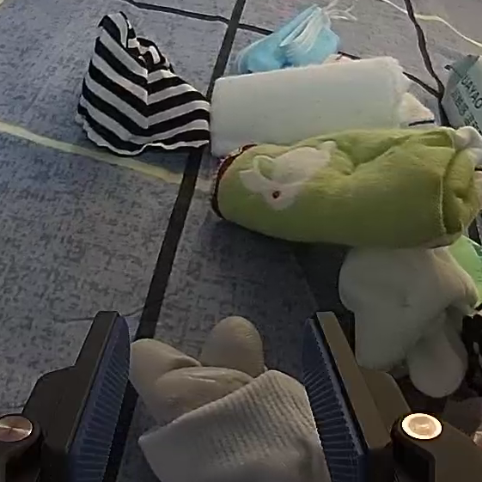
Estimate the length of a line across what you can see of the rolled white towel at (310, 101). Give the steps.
Actual size ≈ 10.3 cm
Edges: (210, 118), (410, 86)
Size in pixels = √((410 - 210)² + (118 - 86)²) = 203 px
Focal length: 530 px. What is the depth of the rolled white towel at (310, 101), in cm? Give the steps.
Depth = focal length × actual size / size in pixels = 530 × 10.3 / 203 = 26.9 cm
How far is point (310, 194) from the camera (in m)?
0.199
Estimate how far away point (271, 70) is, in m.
0.275
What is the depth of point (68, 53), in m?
0.302
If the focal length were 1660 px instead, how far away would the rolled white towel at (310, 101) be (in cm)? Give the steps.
Depth = focal length × actual size / size in pixels = 1660 × 10.3 / 203 = 84.2 cm
